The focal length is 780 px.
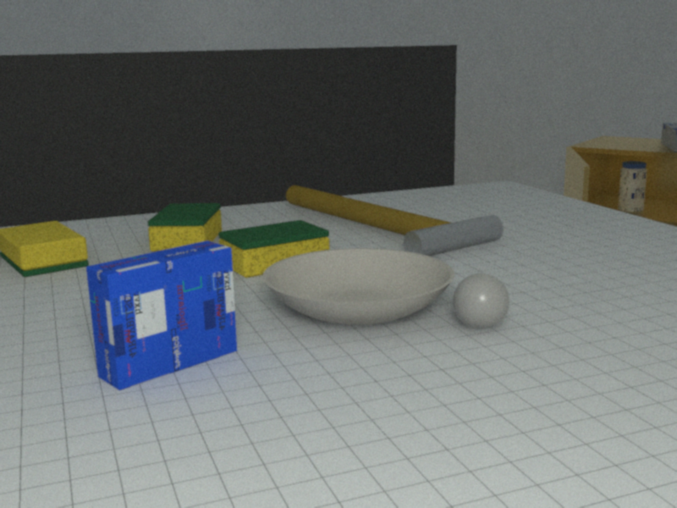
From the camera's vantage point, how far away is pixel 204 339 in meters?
0.504

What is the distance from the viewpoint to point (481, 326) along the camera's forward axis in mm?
544

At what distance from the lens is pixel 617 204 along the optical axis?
252.5 centimetres

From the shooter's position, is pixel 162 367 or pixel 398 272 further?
pixel 398 272

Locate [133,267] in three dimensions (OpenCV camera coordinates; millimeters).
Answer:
(-122, 8, 462)

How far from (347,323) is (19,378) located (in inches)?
8.66

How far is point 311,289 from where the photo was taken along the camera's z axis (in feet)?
2.065

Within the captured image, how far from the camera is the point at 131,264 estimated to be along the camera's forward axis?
470 mm

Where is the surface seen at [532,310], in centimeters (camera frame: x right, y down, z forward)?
(14.8, 4.3, 59.3)

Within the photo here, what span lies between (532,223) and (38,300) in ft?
1.712

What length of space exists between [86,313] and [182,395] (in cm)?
18.3

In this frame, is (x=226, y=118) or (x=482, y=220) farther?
(x=226, y=118)

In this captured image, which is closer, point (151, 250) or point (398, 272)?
point (398, 272)

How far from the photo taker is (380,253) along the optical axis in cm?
65.8

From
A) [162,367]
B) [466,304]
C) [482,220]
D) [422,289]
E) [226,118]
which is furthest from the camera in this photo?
[226,118]

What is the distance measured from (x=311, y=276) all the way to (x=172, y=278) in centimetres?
18.0

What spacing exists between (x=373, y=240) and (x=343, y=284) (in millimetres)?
174

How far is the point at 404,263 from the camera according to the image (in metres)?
0.645

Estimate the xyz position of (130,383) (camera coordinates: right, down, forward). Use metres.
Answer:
(-0.126, 0.078, 0.472)

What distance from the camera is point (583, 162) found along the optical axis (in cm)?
208.1

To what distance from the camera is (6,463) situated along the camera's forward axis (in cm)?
38.9

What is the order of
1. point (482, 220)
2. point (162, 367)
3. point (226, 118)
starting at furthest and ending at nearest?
point (226, 118) → point (482, 220) → point (162, 367)

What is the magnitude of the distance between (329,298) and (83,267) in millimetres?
262
